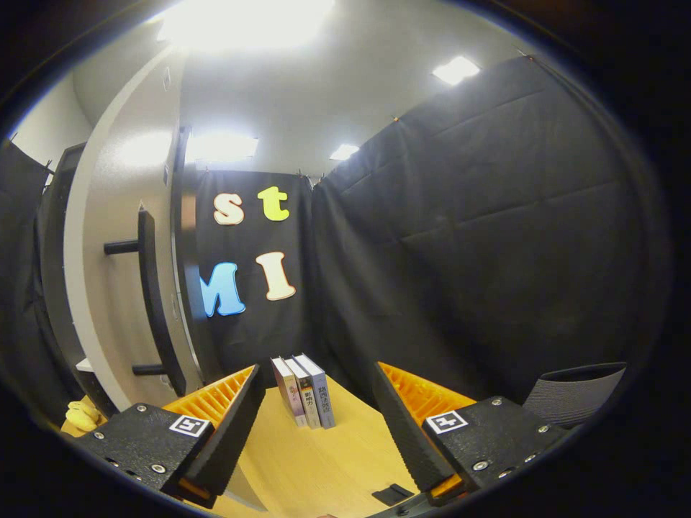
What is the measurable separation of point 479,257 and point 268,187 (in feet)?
4.676

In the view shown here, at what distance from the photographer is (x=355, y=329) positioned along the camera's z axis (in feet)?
3.543

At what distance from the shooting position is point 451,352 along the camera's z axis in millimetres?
709

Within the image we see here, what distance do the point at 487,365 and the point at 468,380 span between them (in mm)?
100

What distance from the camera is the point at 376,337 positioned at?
1.025 metres

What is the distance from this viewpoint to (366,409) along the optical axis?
627 mm

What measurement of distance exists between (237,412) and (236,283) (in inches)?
49.07

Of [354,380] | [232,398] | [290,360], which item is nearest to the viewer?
[232,398]

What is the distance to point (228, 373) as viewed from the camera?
99.9 cm

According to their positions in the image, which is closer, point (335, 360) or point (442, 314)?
point (442, 314)

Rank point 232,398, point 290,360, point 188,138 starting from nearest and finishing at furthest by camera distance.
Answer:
point 232,398 → point 188,138 → point 290,360

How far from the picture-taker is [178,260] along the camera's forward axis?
1.241 ft

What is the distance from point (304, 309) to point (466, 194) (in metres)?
1.071

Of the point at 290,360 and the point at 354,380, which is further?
the point at 354,380

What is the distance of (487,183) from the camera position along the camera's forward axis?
1.910 ft

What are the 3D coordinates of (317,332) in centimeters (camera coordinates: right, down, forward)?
(-15.9, 49.0, 129.8)

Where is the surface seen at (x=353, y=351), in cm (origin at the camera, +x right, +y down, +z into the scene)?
(4.9, 52.1, 108.2)

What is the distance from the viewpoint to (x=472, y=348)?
25.02 inches

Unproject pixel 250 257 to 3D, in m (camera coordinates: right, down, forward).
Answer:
(-0.552, -0.011, 1.294)

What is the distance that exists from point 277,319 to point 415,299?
2.487ft

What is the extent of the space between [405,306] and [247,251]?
943mm

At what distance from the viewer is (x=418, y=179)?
0.828m

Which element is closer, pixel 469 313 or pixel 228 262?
pixel 469 313
